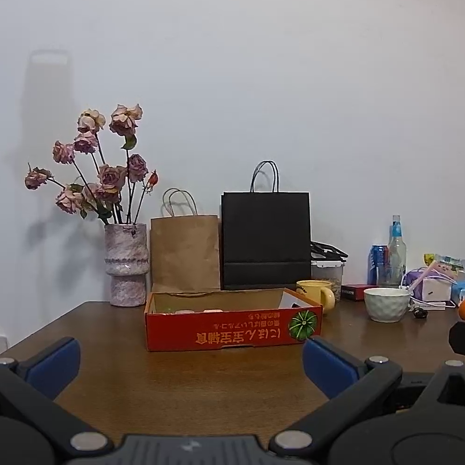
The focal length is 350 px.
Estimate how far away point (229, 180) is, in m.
1.08
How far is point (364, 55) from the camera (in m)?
1.03
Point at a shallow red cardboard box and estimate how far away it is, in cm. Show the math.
Location: (255, 318)
Endpoints: (145, 322), (321, 316)
Size in the image = √((321 − 145)² + (322 − 316)²) = 176 px
Actual size ≈ 32.5 cm
Depth = focal length × actual size ÷ size in the image = 350 × 32.5 ÷ 176 = 64.6 cm
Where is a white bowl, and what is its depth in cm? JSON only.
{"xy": [385, 305], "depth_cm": 70.5}
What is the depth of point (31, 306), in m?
1.14
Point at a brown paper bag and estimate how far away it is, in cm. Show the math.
Location: (185, 244)
Endpoints: (150, 241), (218, 239)
Size in the image = √((218 − 150)² + (241 − 239)²) = 68 px
Actual size ≈ 21.0 cm
Depth = focal length × actual size ÷ size in the image = 350 × 21.0 ÷ 68 = 108.1 cm
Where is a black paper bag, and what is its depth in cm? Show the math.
Location: (265, 244)
Endpoints: (221, 225), (309, 225)
Size in the image = 309 − 221 = 88 px
Actual size ≈ 25.6 cm
Depth = focal length × actual size ÷ size in the image = 350 × 25.6 ÷ 88 = 101.8 cm
